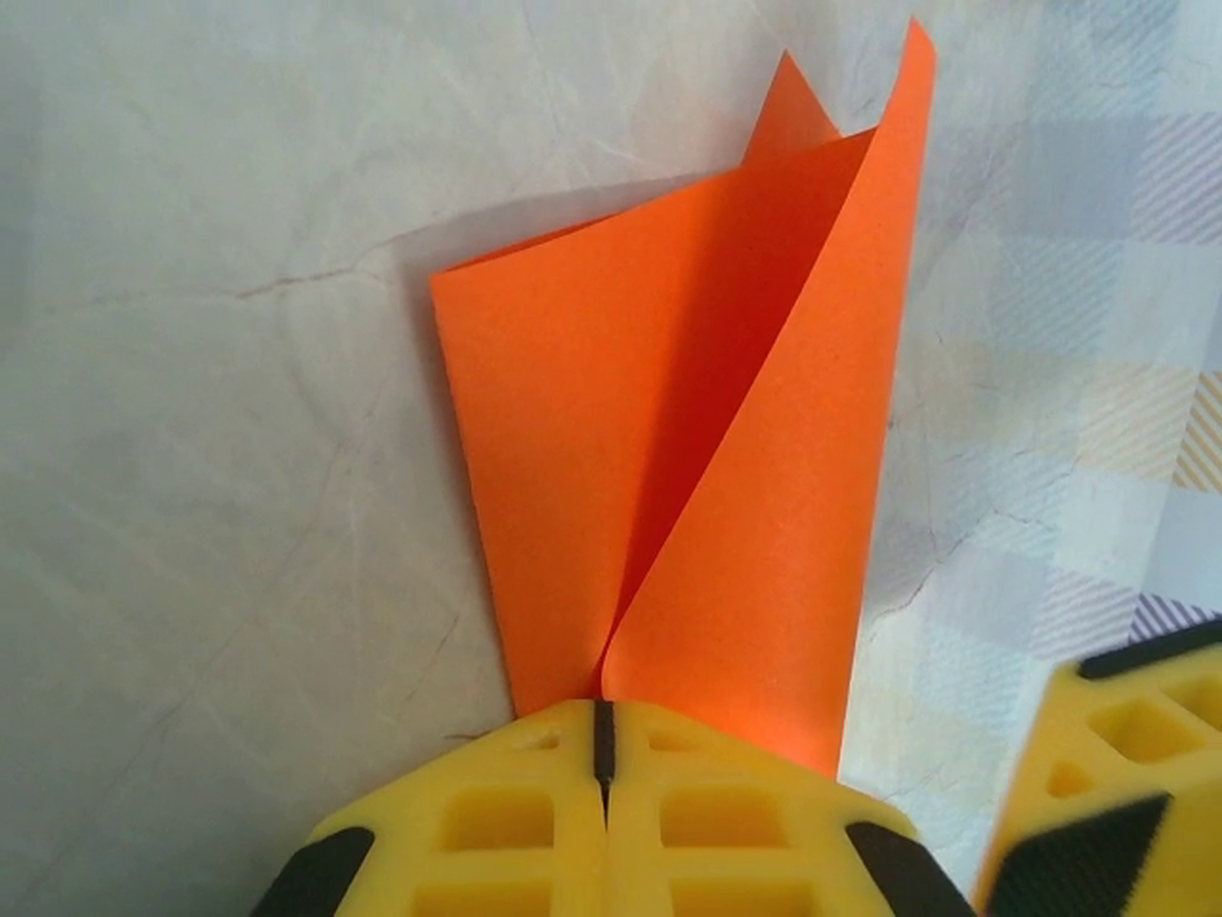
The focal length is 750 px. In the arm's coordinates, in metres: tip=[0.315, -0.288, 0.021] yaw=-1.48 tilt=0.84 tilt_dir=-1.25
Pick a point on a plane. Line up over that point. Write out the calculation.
Plane: at (688, 440)
Spot straight below the gripper: (585, 732)
Gap right in the image ≈ 0.012 m
Gap up in the image ≈ 0.037 m
Image right, in the arm's axes = (cos(yaw), sin(yaw)) = (cos(-1.48), sin(-1.48)) = (0.091, -0.996)
Image up, in the arm's axes = (-sin(yaw), cos(yaw)) = (0.996, 0.091)
Move = gap right × image right + gap up × image up = 0.012 × (0.091, -0.996) + 0.037 × (0.996, 0.091) = (0.038, -0.009) m
Target = tip + move = (0.315, -0.288) + (0.038, -0.009) = (0.353, -0.297) m
Length of the move = √(0.038² + (-0.009)²) = 0.039 m
Lined up already (within 0.02 m)? 0.039 ≥ 0.02, so no
